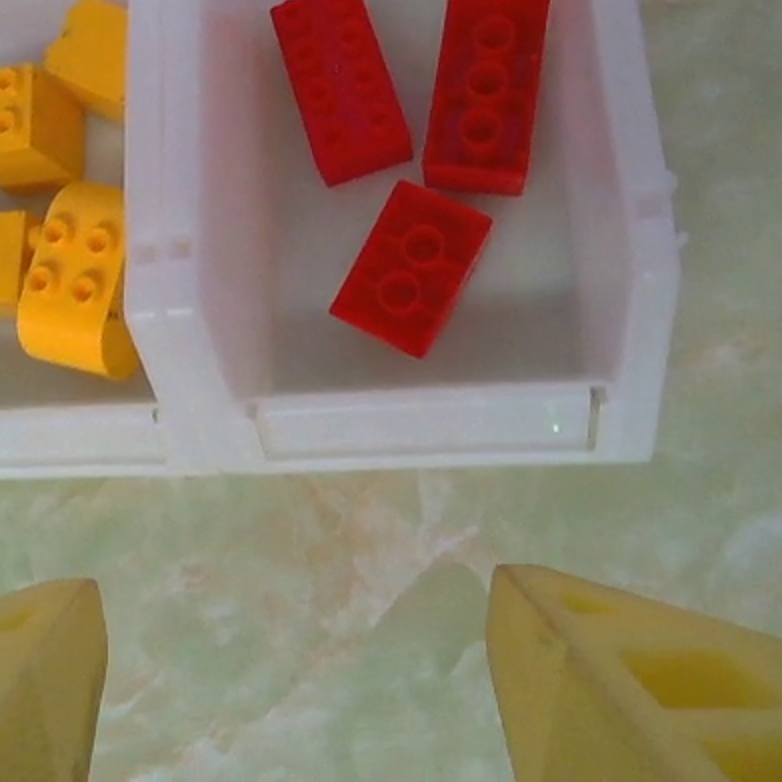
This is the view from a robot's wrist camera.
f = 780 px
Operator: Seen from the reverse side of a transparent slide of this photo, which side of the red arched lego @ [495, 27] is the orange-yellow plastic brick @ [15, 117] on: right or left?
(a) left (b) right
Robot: (b) right
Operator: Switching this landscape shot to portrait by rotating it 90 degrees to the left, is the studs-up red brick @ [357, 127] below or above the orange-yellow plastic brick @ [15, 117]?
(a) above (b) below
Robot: (a) above
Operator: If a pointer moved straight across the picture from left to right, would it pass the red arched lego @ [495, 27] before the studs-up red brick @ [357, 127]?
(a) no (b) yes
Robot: (a) no
